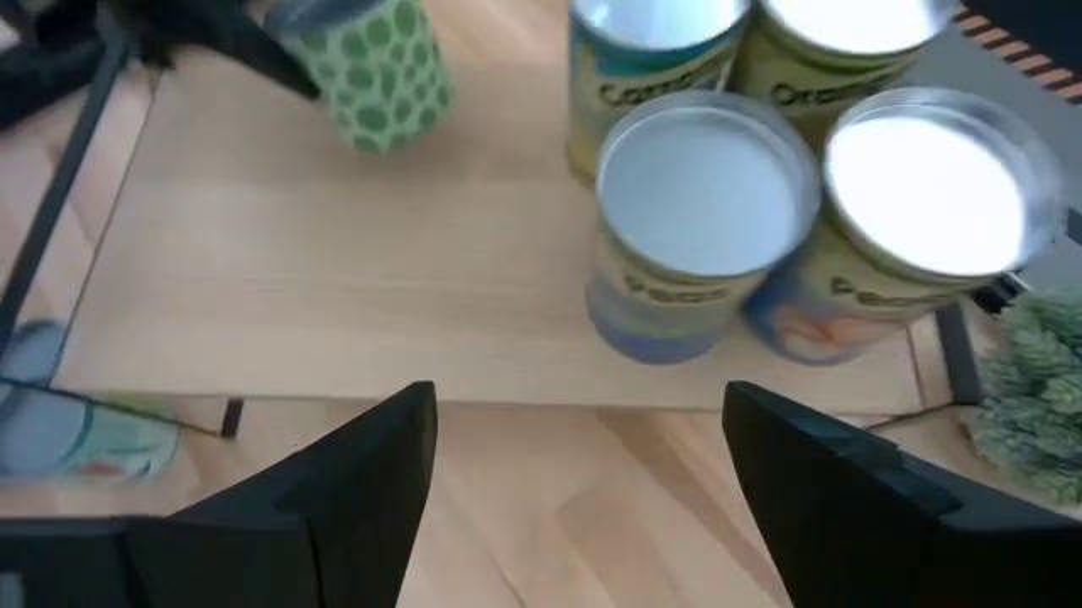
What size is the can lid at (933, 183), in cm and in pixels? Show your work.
Actual span ≈ 7.0 cm
Edge pixels: (827, 183), (1060, 183)
Span in the image = 1060 − 827 = 233 px
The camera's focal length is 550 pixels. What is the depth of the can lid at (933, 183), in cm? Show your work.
Distance from the camera = focal length × actual span ÷ span in the image = 550 × 7.0 ÷ 233 = 16.5 cm
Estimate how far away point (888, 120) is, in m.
0.18
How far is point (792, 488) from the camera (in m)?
0.08
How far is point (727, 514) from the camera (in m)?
0.36
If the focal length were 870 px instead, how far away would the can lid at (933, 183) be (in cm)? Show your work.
Distance from the camera = focal length × actual span ÷ span in the image = 870 × 7.0 ÷ 233 = 26.1 cm
